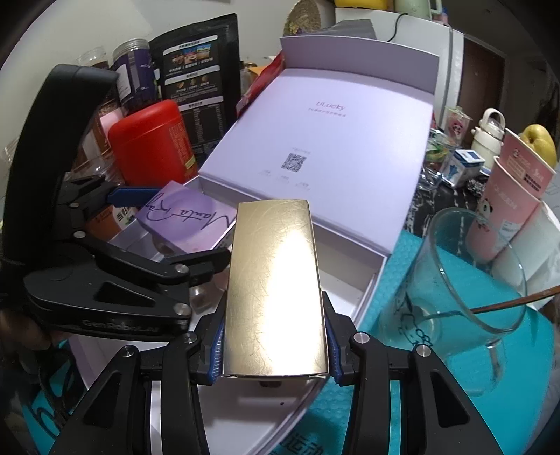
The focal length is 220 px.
Compute the depth of the spot at pixel (354, 118) in camera coordinates. A rough figure will do. -> ~19 cm
Is the spot at pixel (429, 232) further back in the scene than the spot at pixel (222, 127)? -> no
is the spot at pixel (231, 219) closer than 7 cm to the camera -> no
Work out how far the spot at pixel (420, 287) is from the camera's viewpoint. A rough figure will do. -> ~9 cm
Report the depth value at the spot at pixel (454, 312). A rough figure will do. -> ~7 cm
Distance from camera to the spot at pixel (421, 253): does it exceed 6 cm? -> yes
Any idea how far the spot at pixel (454, 312) is from the spot at pixel (354, 118)? A rough figure will do. -> ~20 cm
